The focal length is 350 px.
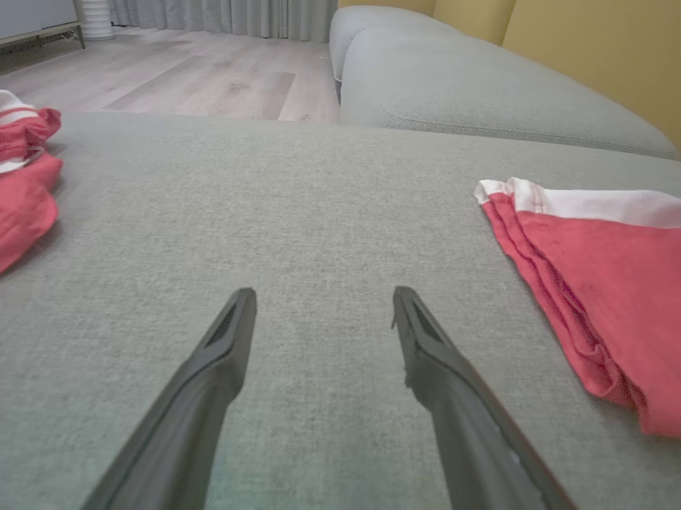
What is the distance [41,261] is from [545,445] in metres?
0.237

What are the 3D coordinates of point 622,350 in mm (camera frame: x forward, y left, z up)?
(137, -111, -38)

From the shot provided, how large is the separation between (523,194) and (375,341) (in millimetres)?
145

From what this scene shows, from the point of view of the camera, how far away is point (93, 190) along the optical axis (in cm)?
21.9

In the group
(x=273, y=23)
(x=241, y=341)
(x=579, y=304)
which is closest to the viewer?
(x=241, y=341)

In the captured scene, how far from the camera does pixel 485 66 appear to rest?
76.5cm

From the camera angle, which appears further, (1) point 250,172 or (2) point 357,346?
(1) point 250,172

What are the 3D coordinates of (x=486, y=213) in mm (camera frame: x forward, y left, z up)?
(229, -94, 26)

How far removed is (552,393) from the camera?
0.454 feet

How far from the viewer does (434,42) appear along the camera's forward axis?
3.261ft

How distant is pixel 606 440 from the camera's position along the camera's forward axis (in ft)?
0.416

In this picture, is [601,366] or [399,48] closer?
[601,366]

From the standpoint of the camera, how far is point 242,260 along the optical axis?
0.176 m

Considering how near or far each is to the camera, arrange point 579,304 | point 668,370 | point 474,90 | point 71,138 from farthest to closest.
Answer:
point 474,90 → point 71,138 → point 579,304 → point 668,370

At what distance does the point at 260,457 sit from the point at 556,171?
1.028 ft

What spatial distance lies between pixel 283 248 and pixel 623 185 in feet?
0.934

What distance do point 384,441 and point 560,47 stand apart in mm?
1321

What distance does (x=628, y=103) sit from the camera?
0.794 m

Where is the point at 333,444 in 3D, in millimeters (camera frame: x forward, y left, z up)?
(117, 2, -66)

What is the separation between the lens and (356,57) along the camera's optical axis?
1081mm

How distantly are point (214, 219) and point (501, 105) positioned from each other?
56.2cm

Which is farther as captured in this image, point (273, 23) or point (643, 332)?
point (273, 23)

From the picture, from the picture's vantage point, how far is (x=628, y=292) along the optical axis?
0.169 m
